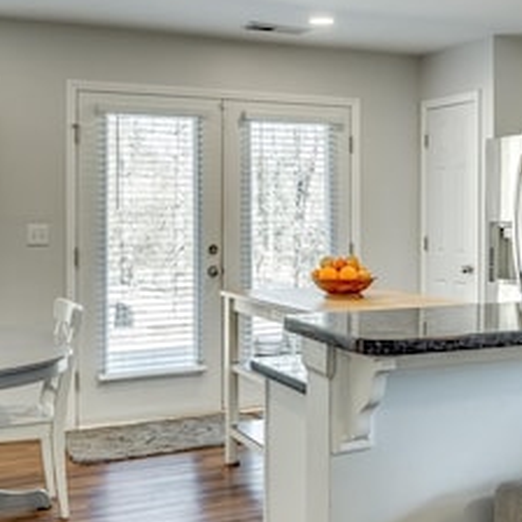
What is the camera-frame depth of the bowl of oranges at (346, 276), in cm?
391.4
